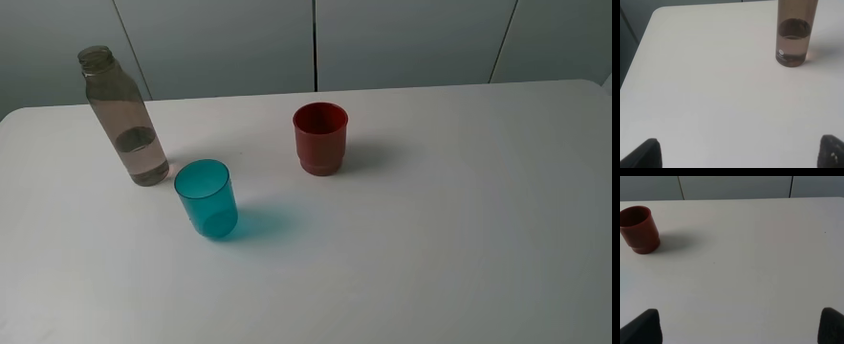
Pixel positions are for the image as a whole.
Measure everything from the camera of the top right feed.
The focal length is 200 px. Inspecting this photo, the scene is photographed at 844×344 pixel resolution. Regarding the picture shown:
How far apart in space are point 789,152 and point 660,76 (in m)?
0.31

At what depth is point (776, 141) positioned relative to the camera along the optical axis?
34.0cm

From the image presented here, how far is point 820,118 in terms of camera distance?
359 millimetres

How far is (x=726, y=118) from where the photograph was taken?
0.37 meters

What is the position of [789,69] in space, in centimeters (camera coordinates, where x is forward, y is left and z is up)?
(43.2, -12.6, 3.1)

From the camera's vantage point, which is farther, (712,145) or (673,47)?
(673,47)

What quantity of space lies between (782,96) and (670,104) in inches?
8.95

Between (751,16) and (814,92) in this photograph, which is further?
(751,16)

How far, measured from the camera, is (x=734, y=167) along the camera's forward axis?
0.32 metres

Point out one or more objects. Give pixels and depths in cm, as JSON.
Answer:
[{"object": "bottle", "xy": [795, 33], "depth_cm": 37.5}]

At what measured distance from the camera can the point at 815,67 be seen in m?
0.43

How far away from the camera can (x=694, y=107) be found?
393 mm

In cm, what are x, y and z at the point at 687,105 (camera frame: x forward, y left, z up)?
(39.8, 9.0, -4.3)

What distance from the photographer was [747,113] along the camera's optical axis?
376mm

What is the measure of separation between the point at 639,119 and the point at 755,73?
0.839 ft

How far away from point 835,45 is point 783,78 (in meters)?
0.16

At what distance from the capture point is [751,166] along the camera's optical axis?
1.048 feet
